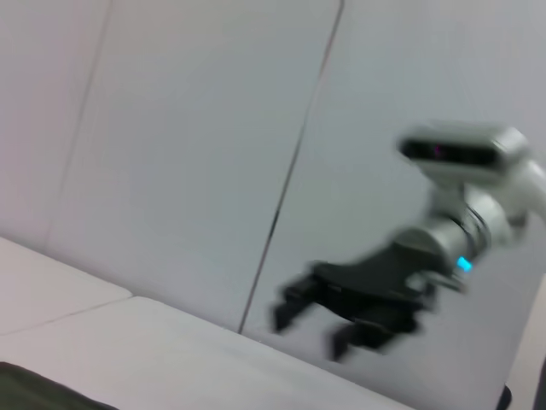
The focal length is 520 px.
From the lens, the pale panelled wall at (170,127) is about 86.7 cm away.
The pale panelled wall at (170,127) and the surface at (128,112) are 8.1 cm apart.
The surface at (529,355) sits 222.3 cm from the camera.
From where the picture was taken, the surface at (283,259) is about 82.4 cm away.
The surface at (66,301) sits 73.1 cm from the camera.
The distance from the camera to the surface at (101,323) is 69.4 cm.
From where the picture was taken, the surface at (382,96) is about 78.4 cm away.
